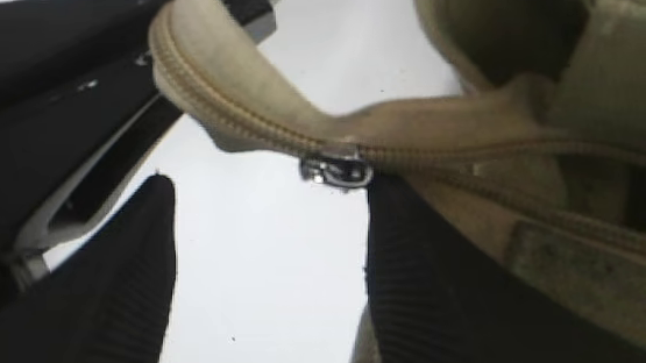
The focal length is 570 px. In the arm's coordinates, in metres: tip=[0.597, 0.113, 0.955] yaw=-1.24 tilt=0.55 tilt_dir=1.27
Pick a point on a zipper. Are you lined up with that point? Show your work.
Zipper: at (251, 113)
Going straight down, the gripper lands at: (425, 112)
Gap right in the picture: about 0.003 m
Gap up in the picture: about 0.024 m
Picture right, in the arm's axes = (cos(yaw), sin(yaw)) = (cos(-1.24), sin(-1.24)) = (0.325, -0.946)
Picture up, in the arm's axes = (-sin(yaw), cos(yaw)) = (0.946, 0.325)
Move = gap right * picture right + gap up * picture up = 0.003 * (0.325, -0.946) + 0.024 * (0.946, 0.325) = (0.024, 0.005) m
New position = tip + move = (0.597, 0.113) + (0.024, 0.005) = (0.621, 0.118) m
Length of the move = sqrt(0.024^2 + 0.005^2) = 0.025 m
Lined up (within 0.02 m)? 0.025 >= 0.02, so no
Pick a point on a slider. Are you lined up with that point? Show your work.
Slider: at (336, 170)
Going straight down, the gripper lands at: (425, 112)
Gap right in the picture: about 0.017 m (measured parallel to the ground, though from here the point appears left of the landing spot)
Gap up in the picture: about 0.013 m (measured parallel to the ground, though from here the point appears below the landing spot)
Picture right, in the arm's axes = (cos(yaw), sin(yaw)) = (cos(-1.24), sin(-1.24)) = (0.325, -0.946)
Picture up, in the arm's axes = (-sin(yaw), cos(yaw)) = (0.946, 0.325)
Move = gap right * picture right + gap up * picture up = 0.017 * (0.325, -0.946) + 0.013 * (0.946, 0.325) = (0.018, -0.012) m
New position = tip + move = (0.597, 0.113) + (0.018, -0.012) = (0.615, 0.101) m
Length of the move = sqrt(0.018^2 + (-0.012)^2) = 0.022 m
Lined up (within 0.02 m)? 0.022 >= 0.02, so no
